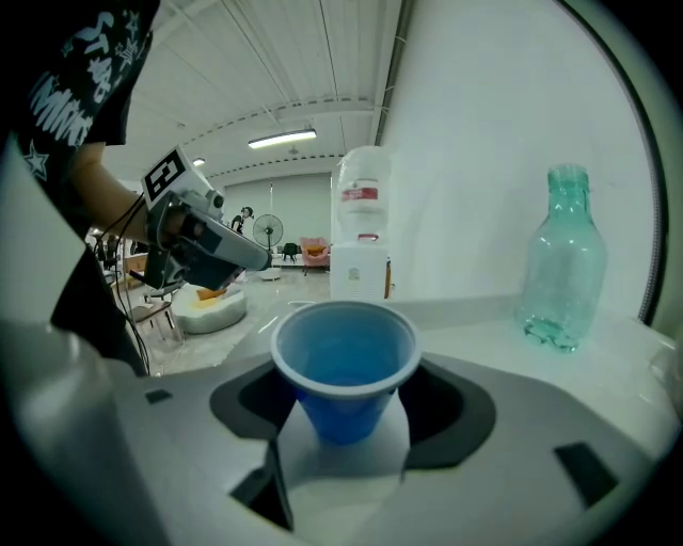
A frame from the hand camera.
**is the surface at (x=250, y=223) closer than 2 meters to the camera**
No

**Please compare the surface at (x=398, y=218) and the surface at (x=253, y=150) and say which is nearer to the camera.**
The surface at (x=398, y=218)

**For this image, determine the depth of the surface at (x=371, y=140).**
~2.60 meters

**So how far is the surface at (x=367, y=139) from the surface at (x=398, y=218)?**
~2.56 meters

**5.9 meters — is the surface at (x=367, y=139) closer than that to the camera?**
Yes

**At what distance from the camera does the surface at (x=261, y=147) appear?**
~2.95 meters

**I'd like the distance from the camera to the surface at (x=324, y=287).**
~2.84 meters

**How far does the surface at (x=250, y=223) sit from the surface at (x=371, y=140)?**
~3.59 meters

